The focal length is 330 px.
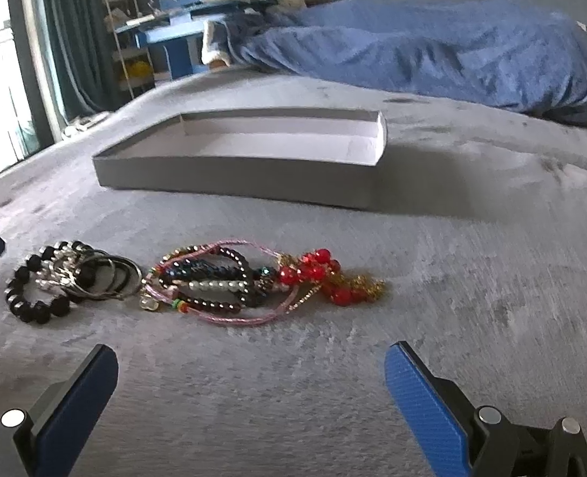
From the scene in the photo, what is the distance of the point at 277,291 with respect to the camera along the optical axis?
183mm

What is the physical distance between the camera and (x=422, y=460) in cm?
9.8

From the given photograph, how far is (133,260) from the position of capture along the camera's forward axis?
21.1 centimetres

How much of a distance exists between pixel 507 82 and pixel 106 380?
40.84 inches

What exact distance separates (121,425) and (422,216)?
0.791 feet

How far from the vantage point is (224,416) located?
0.386ft

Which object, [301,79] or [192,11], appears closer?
[301,79]

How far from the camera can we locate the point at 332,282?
18.2 cm

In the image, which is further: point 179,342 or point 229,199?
point 229,199

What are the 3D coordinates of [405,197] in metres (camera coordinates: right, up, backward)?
(0.097, 0.035, -0.275)

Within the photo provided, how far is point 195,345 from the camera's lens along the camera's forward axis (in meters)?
0.150

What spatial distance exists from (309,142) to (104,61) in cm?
212.4

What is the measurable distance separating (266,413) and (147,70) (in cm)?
251.5

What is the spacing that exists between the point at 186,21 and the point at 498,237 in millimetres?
1766

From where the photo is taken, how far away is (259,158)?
0.255 meters

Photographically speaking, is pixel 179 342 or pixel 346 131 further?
pixel 346 131

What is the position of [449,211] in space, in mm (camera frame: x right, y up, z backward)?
(130, 23, -253)

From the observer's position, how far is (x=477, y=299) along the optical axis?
0.170 meters

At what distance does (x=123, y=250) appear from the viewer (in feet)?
0.730

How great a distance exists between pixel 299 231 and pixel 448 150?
0.275 meters

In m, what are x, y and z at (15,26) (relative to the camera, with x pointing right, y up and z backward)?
(-1.678, 1.419, -1.206)

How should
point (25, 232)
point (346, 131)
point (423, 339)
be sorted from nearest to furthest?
point (423, 339) < point (25, 232) < point (346, 131)

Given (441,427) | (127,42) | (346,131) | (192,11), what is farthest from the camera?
(127,42)
